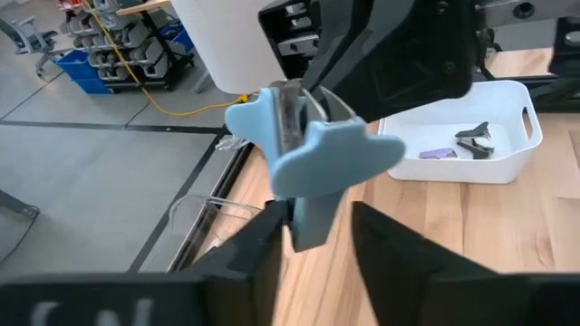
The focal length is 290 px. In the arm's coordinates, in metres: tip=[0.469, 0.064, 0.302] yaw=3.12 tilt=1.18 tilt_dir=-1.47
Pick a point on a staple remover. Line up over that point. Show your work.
Staple remover: pixel (304, 149)
Spot straight below the gripper: (319, 217)
Error right in the image: about 0.004 m
Error up in the image: about -0.009 m (measured parallel to the ground, though from here the point appears above the landing spot)
Image right, in the arm's axes = (cos(yaw), sin(yaw)) = (cos(3.12), sin(3.12)) = (-1.000, 0.022)
Image up, in the arm's axes = (-sin(yaw), cos(yaw)) = (-0.022, -1.000)
Move = error right * image right + error up * image up = 0.004 * (-1.000, 0.022) + (-0.009) * (-0.022, -1.000) = (-0.004, 0.009) m
Target = tip + move = (0.469, 0.064) + (-0.004, 0.009) = (0.465, 0.073) m
Length of the move = sqrt((-0.004)^2 + 0.009^2) = 0.010 m
Lined up already (within 0.02 m)? 0.010 < 0.02, so yes
